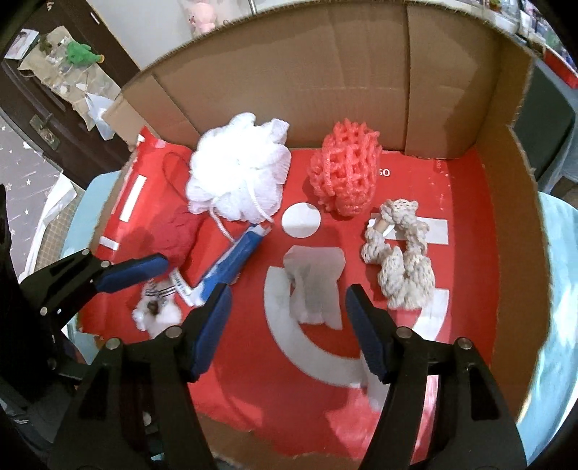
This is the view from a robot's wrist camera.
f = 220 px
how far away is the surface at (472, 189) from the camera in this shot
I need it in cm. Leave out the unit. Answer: 13.1
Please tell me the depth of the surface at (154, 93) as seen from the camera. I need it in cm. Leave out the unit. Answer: 16.2
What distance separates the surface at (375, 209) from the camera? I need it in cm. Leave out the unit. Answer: 16.5
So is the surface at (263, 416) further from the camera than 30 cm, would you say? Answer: no
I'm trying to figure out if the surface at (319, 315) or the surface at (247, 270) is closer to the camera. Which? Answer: surface at (319, 315)
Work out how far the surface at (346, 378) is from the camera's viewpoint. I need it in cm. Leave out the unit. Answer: 12.1
